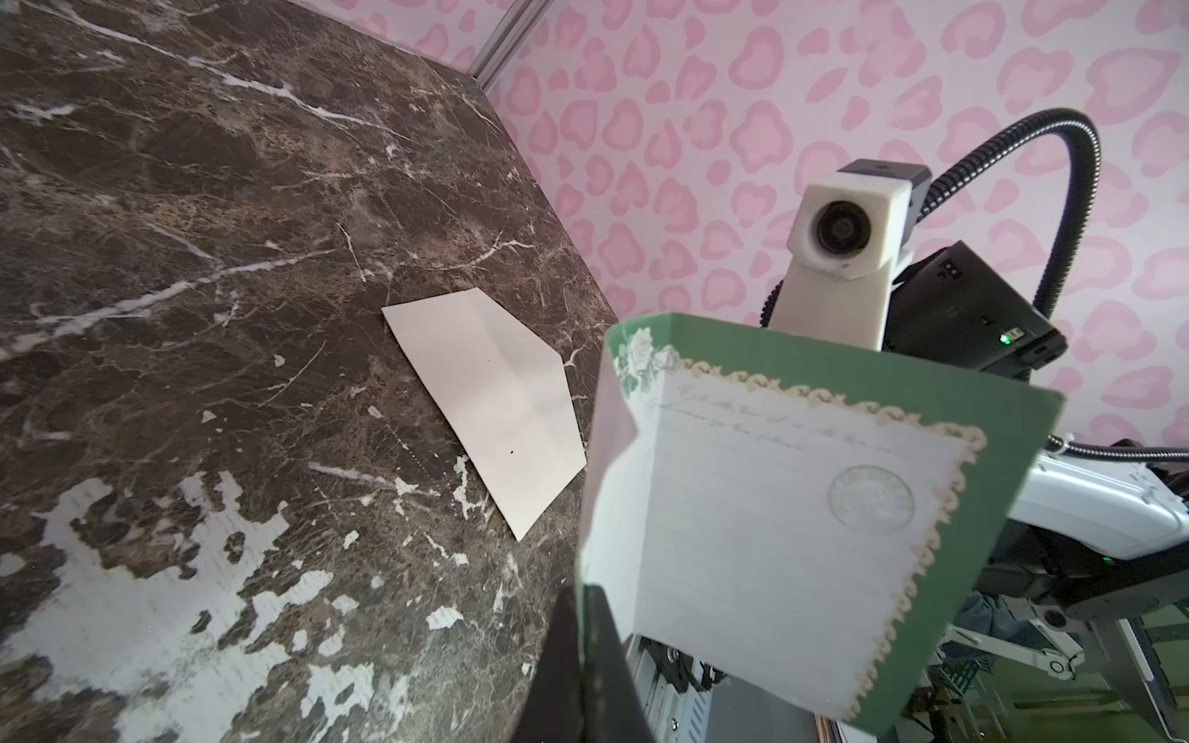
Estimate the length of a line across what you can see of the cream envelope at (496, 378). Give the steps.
Physical size ≈ 21.8 cm
Endpoints: (445, 294), (563, 488)
Apparent size = √((563 − 445)² + (488 − 294)²) = 227 px
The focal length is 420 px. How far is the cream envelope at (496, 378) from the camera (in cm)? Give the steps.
Depth = focal length × physical size / apparent size = 420 × 21.8 / 227 = 40.3 cm
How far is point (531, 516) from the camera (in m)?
0.380
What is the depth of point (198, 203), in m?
0.281
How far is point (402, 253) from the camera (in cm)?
40.1
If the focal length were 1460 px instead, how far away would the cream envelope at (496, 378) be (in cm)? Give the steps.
Depth = focal length × physical size / apparent size = 1460 × 21.8 / 227 = 140.2 cm
